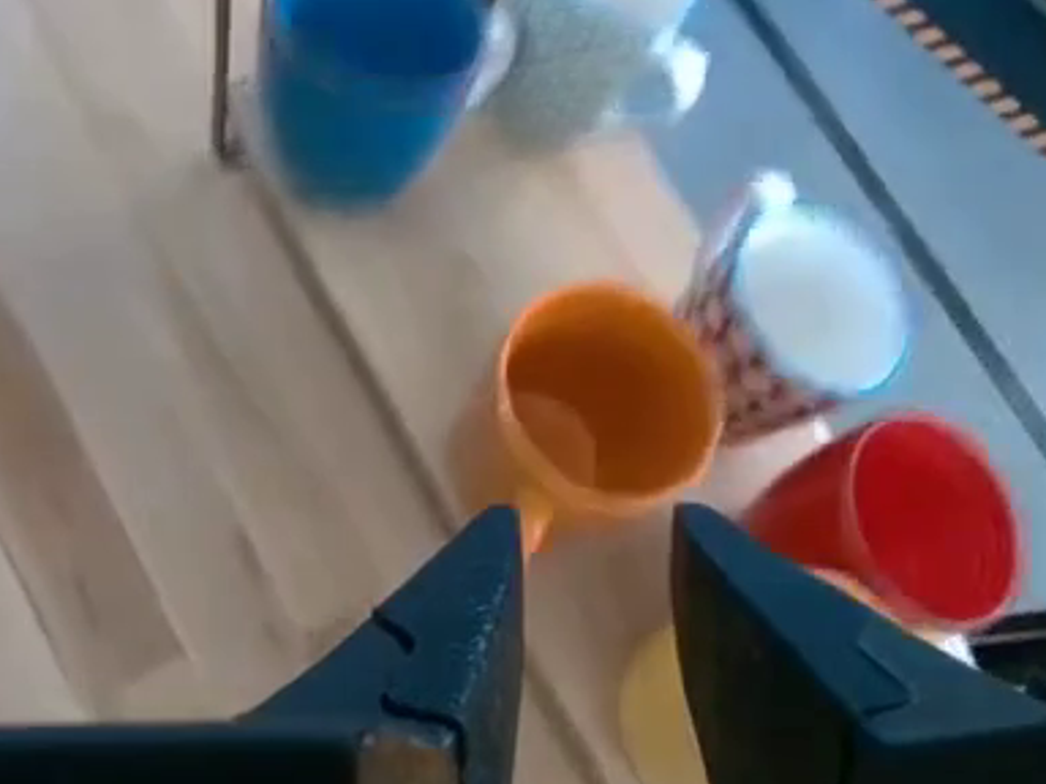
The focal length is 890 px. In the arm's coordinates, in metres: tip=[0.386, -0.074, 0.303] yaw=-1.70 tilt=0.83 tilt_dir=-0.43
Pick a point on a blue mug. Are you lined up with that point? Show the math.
Blue mug: at (374, 12)
Going straight down, the gripper lands at: (331, 714)
Offset right in the picture: about -0.022 m, ignoring height (the point only appears right of the landing spot because of the viewpoint)
Offset up in the picture: about 0.266 m
Picture right, in the arm's axes = (cos(yaw), sin(yaw)) = (cos(-1.70), sin(-1.70)) = (-0.129, -0.992)
Picture up, in the arm's axes = (-sin(yaw), cos(yaw)) = (0.992, -0.129)
Move = offset right * picture right + offset up * picture up = -0.022 * (-0.129, -0.992) + 0.266 * (0.992, -0.129) = (0.267, -0.012) m
Goal = tip + move = (0.386, -0.074) + (0.267, -0.012) = (0.653, -0.086) m
Length of the move = sqrt(0.267^2 + (-0.012)^2) = 0.267 m
Lined up (within 0.02 m)? 0.267 >= 0.02, so no
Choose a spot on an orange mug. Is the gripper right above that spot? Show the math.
Orange mug: at (592, 426)
Going straight down, the gripper lands at: (331, 714)
Offset right in the picture: about 0.096 m
Offset up in the picture: about 0.119 m
Picture right, in the arm's axes = (cos(yaw), sin(yaw)) = (cos(-1.70), sin(-1.70)) = (-0.129, -0.992)
Picture up, in the arm's axes = (-sin(yaw), cos(yaw)) = (0.992, -0.129)
Move = offset right * picture right + offset up * picture up = 0.096 * (-0.129, -0.992) + 0.119 * (0.992, -0.129) = (0.106, -0.111) m
Goal = tip + move = (0.386, -0.074) + (0.106, -0.111) = (0.492, -0.185) m
Length of the move = sqrt(0.106^2 + (-0.111)^2) = 0.153 m
Lined up (within 0.02 m)? 0.153 >= 0.02, so no
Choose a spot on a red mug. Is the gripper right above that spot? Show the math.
Red mug: at (886, 510)
Going straight down, the gripper lands at: (331, 714)
Offset right in the picture: about 0.218 m
Offset up in the picture: about 0.082 m
Picture right, in the arm's axes = (cos(yaw), sin(yaw)) = (cos(-1.70), sin(-1.70)) = (-0.129, -0.992)
Picture up, in the arm's axes = (-sin(yaw), cos(yaw)) = (0.992, -0.129)
Move = offset right * picture right + offset up * picture up = 0.218 * (-0.129, -0.992) + 0.082 * (0.992, -0.129) = (0.053, -0.227) m
Goal = tip + move = (0.386, -0.074) + (0.053, -0.227) = (0.439, -0.301) m
Length of the move = sqrt(0.053^2 + (-0.227)^2) = 0.233 m
Lined up (within 0.02 m)? 0.233 >= 0.02, so no
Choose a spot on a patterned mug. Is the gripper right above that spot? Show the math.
Patterned mug: at (791, 306)
Going straight down, the gripper lands at: (331, 714)
Offset right in the picture: about 0.147 m
Offset up in the picture: about 0.144 m
Picture right, in the arm's axes = (cos(yaw), sin(yaw)) = (cos(-1.70), sin(-1.70)) = (-0.129, -0.992)
Picture up, in the arm's axes = (-sin(yaw), cos(yaw)) = (0.992, -0.129)
Move = offset right * picture right + offset up * picture up = 0.147 * (-0.129, -0.992) + 0.144 * (0.992, -0.129) = (0.124, -0.164) m
Goal = tip + move = (0.386, -0.074) + (0.124, -0.164) = (0.510, -0.238) m
Length of the move = sqrt(0.124^2 + (-0.164)^2) = 0.206 m
Lined up (within 0.02 m)? 0.206 >= 0.02, so no
